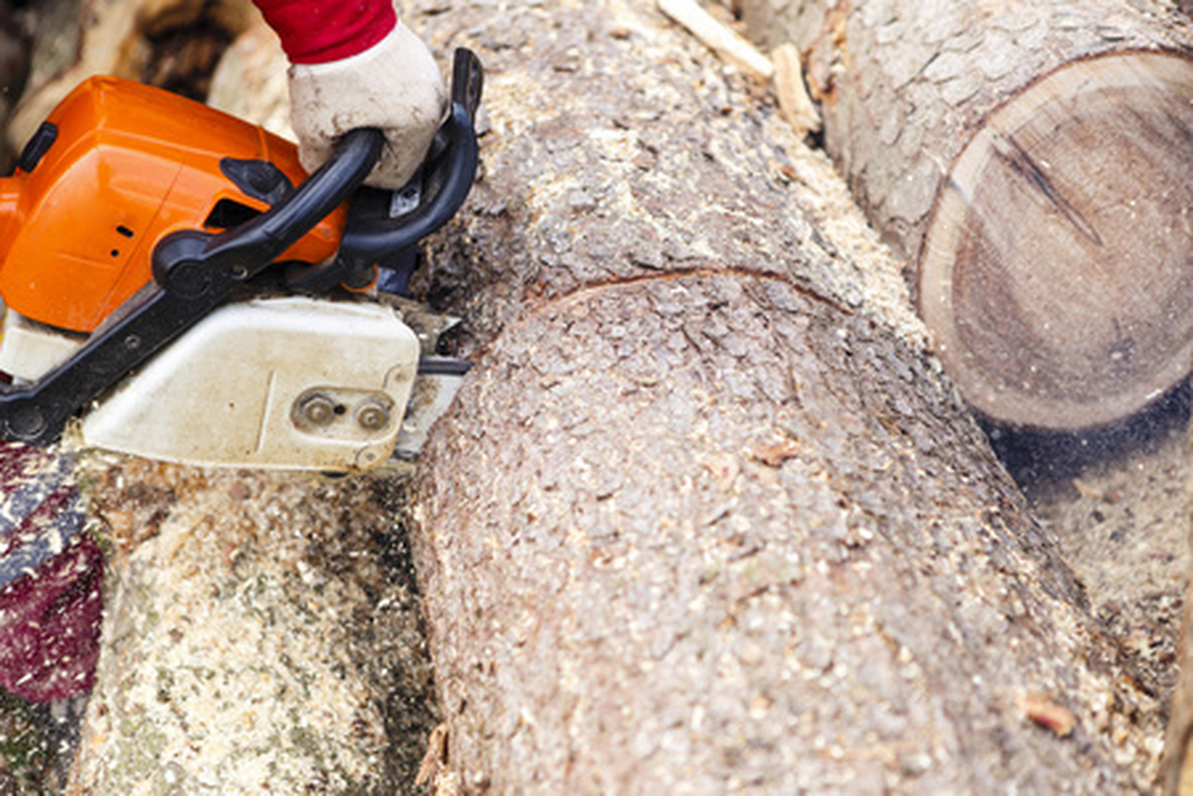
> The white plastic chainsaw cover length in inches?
It measures roughly 7.4 in.
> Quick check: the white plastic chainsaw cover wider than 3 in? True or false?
True.
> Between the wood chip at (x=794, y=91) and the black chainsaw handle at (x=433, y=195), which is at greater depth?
The more distant is the wood chip.
